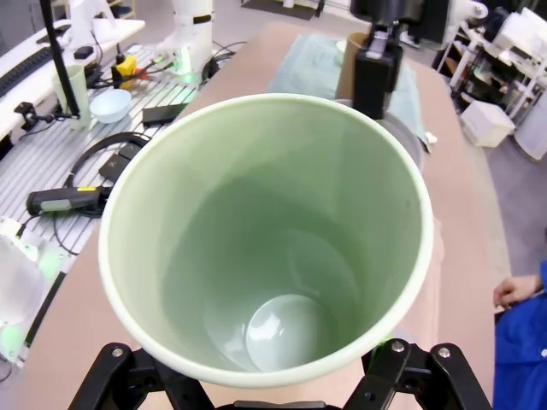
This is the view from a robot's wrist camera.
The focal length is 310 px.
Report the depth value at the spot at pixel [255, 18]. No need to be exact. The camera is 3.04 metres from the spot at pixel [255, 18].
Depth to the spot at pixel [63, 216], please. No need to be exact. That's 0.53 metres.
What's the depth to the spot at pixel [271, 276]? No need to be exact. Maybe 0.17 metres.
